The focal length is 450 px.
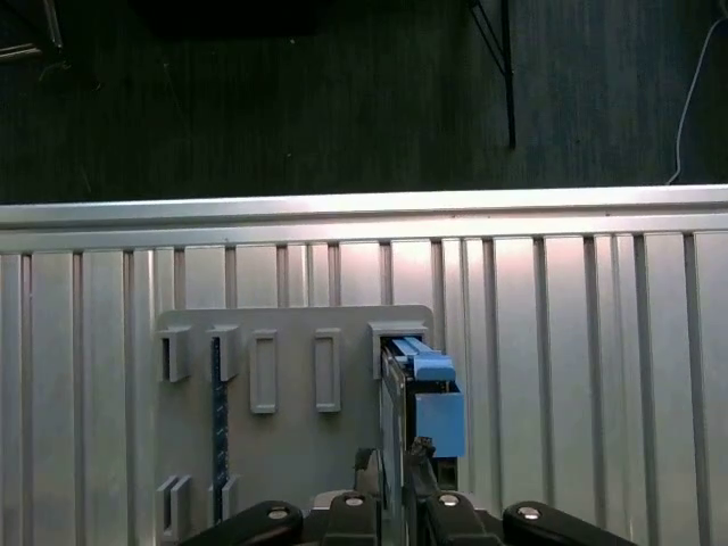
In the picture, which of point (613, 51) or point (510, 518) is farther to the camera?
point (613, 51)

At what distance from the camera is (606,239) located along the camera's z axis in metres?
0.348

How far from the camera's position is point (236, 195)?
116.6 centimetres

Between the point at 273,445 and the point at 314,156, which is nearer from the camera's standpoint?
the point at 273,445

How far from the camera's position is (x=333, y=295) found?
0.346 m

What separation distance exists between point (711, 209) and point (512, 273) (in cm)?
16.8

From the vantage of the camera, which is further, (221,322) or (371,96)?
(371,96)

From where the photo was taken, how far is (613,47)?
1.215 m

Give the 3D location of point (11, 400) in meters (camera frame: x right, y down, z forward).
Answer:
(-0.268, 0.093, 0.338)

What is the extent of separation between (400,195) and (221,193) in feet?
3.025

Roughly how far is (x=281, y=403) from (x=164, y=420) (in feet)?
0.295

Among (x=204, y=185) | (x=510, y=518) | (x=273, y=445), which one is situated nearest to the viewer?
(x=510, y=518)

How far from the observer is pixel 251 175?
1168 millimetres

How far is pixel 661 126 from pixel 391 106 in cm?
73.2

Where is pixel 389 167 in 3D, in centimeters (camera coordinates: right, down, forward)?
(6.6, -28.8, 117.5)

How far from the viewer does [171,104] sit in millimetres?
1175

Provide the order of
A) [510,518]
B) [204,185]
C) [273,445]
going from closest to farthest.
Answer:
1. [510,518]
2. [273,445]
3. [204,185]

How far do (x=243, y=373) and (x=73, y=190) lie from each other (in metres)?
1.114

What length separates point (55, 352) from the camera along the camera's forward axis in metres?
0.340

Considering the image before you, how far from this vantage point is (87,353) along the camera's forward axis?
1.115 feet

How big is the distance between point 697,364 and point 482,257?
0.187 m

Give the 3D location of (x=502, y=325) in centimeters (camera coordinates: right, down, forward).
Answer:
(10.6, 3.7, 34.5)

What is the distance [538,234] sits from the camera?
13.73 inches
